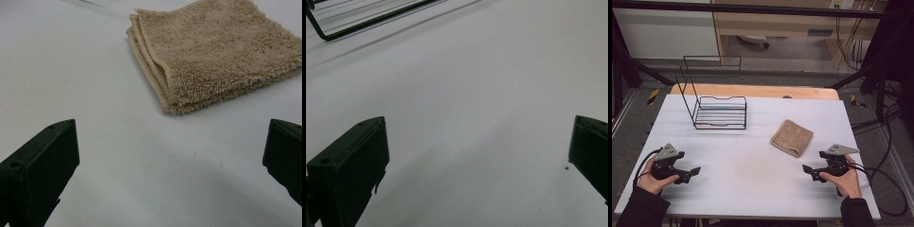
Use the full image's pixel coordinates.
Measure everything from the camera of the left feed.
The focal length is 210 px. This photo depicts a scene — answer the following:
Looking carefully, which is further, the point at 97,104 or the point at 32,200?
the point at 97,104

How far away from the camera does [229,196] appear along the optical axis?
12.2 cm

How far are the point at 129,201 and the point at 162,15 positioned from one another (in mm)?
186

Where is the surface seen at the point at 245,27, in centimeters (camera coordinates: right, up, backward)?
(8.9, 8.1, -19.3)

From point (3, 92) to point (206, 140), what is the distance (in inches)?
8.27

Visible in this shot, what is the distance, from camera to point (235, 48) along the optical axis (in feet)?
0.557

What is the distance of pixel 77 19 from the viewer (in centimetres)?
27.9

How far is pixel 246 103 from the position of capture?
0.521 feet

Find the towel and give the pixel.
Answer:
(216,52)

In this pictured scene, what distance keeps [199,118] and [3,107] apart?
187 mm

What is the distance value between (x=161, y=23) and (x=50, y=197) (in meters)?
0.196

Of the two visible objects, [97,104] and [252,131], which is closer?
[252,131]

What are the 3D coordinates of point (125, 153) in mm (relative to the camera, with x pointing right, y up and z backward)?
(-19, -29, -150)

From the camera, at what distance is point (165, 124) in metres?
0.159

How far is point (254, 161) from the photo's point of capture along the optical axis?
132 mm

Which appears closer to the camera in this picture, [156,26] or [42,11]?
[156,26]

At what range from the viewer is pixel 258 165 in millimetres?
130

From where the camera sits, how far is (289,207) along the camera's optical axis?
0.373ft
